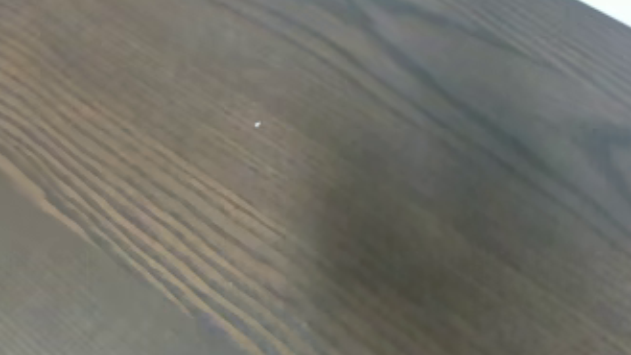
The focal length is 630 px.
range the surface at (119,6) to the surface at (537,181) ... 32 centimeters
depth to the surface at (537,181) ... 43 centimeters
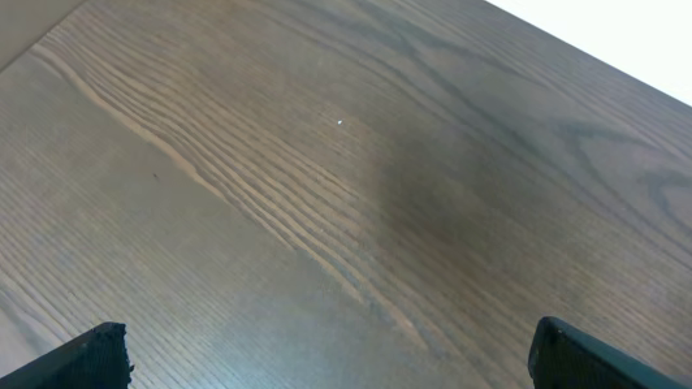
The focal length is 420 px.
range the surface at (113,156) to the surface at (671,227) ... 53 centimeters
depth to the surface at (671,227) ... 40 centimeters
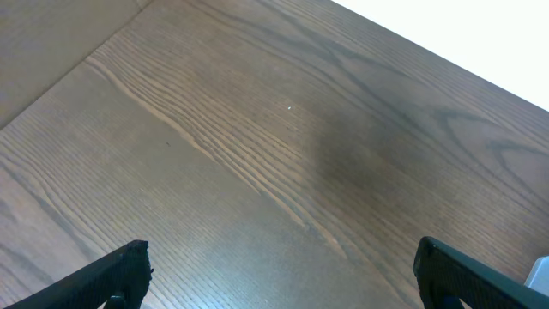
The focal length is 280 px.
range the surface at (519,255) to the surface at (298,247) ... 28 centimeters
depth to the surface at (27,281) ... 35 centimeters
